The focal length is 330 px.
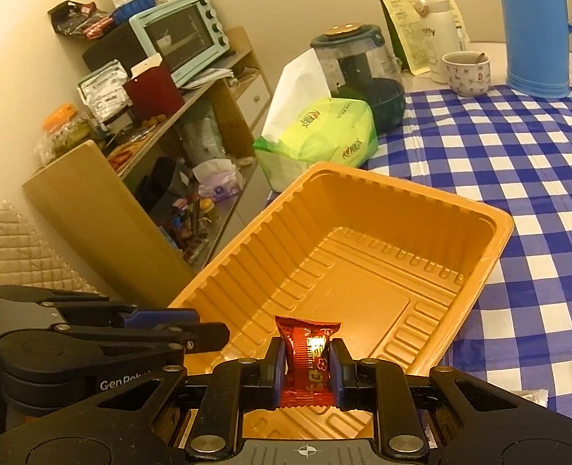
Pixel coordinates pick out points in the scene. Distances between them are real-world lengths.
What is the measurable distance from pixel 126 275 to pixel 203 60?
776 mm

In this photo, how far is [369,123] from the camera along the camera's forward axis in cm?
41.6

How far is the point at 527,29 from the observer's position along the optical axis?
14.93 inches

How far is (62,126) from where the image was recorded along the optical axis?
738 mm

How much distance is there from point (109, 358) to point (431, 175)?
38.1cm

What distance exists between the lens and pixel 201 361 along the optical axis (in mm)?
300

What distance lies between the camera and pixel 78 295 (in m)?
0.18

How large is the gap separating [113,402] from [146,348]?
0.07 meters

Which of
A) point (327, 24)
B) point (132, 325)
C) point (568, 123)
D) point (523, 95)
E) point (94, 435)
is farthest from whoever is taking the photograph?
point (327, 24)

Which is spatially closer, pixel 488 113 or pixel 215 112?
pixel 488 113

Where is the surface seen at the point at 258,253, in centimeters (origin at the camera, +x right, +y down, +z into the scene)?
(-2.6, 2.0, 32.5)

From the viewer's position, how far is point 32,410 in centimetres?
8.0

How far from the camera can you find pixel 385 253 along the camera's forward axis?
32.1 centimetres

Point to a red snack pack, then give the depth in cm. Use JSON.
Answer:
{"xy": [307, 355], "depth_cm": 13.1}

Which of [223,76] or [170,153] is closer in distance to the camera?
[223,76]

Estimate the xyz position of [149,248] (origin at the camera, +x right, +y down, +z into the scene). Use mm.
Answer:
(-342, 35, 800)

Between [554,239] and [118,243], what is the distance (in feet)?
2.95

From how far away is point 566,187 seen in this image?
0.949ft

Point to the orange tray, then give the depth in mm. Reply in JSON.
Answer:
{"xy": [495, 242], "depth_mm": 209}
